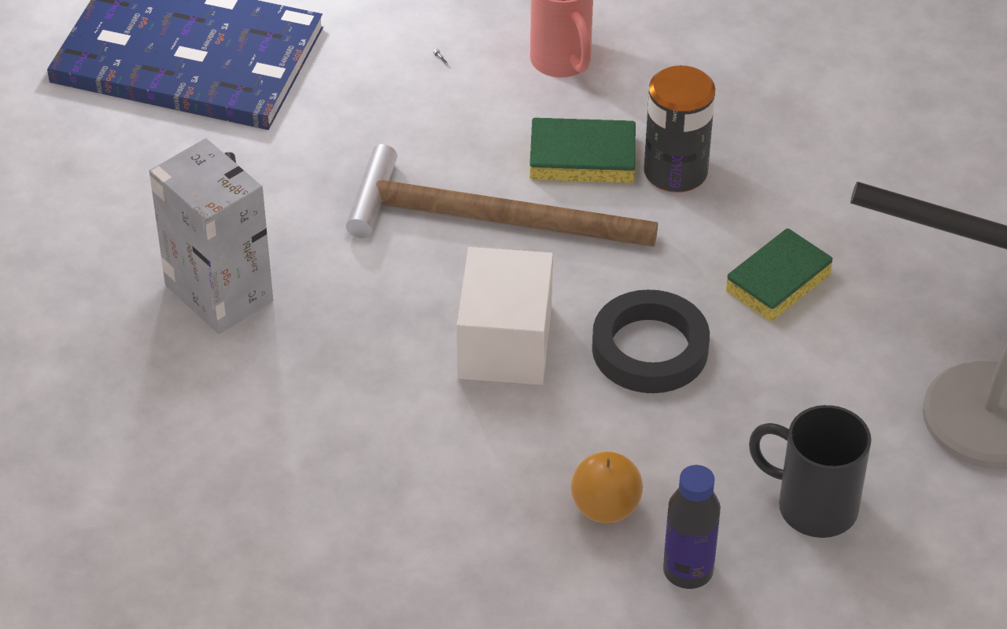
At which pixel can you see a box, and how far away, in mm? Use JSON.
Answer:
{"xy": [212, 235], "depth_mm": 2339}

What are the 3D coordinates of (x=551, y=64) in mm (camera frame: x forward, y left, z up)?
(2674, -51, 267)

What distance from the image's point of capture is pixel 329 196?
2564mm

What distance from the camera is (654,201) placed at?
256.1 centimetres

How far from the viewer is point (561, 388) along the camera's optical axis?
2.392m

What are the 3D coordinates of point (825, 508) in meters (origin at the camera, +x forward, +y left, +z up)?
(2.242, -0.287, -0.173)

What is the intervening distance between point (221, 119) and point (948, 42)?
0.789m

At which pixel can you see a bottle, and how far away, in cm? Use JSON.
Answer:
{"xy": [691, 529], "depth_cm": 217.1}

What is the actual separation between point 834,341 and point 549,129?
15.16 inches

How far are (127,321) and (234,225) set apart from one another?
0.174 m

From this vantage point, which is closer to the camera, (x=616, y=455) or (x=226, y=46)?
(x=616, y=455)

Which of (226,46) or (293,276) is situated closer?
(293,276)

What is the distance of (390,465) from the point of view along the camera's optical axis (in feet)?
7.639

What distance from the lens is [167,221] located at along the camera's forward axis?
7.838 ft

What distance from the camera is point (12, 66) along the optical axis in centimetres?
269.4

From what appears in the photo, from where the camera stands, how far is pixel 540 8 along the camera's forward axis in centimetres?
262.6

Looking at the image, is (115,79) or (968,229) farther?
(115,79)

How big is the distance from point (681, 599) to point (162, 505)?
481 millimetres

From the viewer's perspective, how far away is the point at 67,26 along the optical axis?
8.983 feet
